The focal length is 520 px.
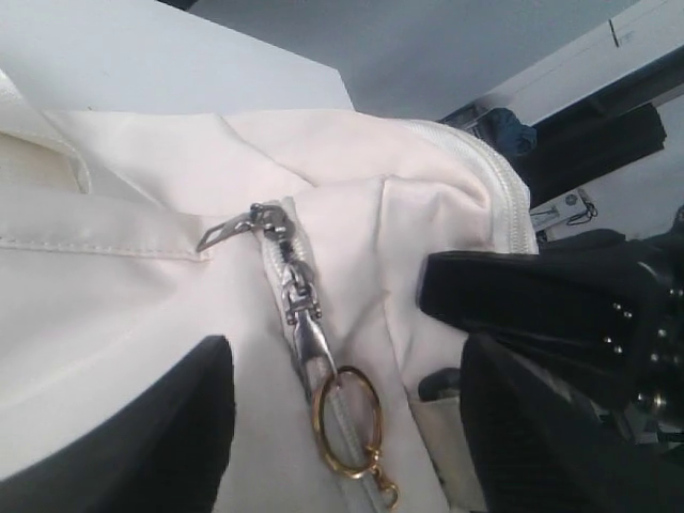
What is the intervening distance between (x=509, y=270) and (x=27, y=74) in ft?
0.86

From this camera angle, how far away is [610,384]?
172mm

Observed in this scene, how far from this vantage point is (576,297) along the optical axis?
172mm

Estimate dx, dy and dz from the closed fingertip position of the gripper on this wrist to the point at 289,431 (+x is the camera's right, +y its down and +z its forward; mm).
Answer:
(-15, 20, 19)

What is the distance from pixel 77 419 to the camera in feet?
0.43

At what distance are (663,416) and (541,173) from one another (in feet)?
10.51

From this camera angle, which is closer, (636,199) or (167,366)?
(167,366)

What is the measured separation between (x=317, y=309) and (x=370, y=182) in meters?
0.04

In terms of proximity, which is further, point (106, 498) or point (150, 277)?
point (150, 277)

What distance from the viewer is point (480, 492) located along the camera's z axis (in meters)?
0.18

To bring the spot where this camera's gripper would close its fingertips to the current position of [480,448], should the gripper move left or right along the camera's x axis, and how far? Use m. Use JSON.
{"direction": "right", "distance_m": 0.027}

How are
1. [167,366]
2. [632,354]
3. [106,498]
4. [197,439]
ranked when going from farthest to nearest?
[632,354] > [167,366] > [197,439] > [106,498]

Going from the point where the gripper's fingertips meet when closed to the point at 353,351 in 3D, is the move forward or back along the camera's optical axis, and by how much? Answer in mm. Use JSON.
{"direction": "forward", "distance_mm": 41}

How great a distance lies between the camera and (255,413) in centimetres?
13.6

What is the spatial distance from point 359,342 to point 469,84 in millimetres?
2101

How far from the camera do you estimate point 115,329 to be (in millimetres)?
146

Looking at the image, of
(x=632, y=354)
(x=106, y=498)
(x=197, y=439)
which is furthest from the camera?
(x=632, y=354)

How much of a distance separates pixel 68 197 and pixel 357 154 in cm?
9.2

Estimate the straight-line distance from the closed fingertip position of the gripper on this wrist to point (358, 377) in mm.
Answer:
38

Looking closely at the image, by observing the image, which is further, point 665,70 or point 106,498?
point 665,70

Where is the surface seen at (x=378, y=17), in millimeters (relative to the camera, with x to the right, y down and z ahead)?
(101, -573, 1406)

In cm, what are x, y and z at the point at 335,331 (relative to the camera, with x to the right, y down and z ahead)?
(-0.2, 2.9, 15.5)

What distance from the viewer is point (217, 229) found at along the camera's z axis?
0.534 ft

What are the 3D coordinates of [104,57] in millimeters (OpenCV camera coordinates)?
(-149, -111, 335)

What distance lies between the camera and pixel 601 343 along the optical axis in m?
0.17

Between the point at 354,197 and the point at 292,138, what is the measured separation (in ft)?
0.17

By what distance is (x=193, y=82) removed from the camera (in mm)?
409
